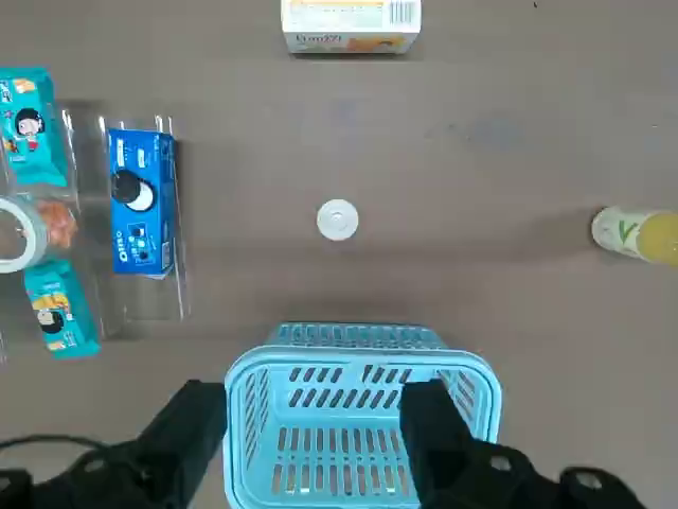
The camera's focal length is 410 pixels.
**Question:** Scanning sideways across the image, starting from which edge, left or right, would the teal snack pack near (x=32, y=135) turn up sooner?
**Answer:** Left.

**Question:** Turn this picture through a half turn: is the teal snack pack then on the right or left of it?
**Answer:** Right.

